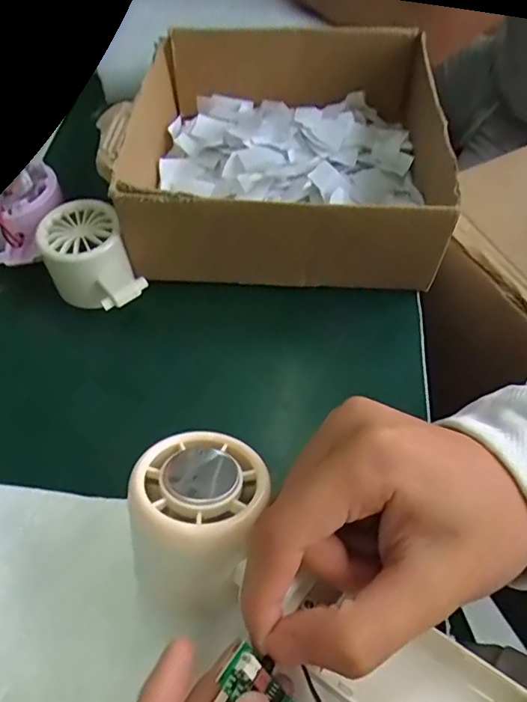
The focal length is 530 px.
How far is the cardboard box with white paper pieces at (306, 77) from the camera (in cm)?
38.1
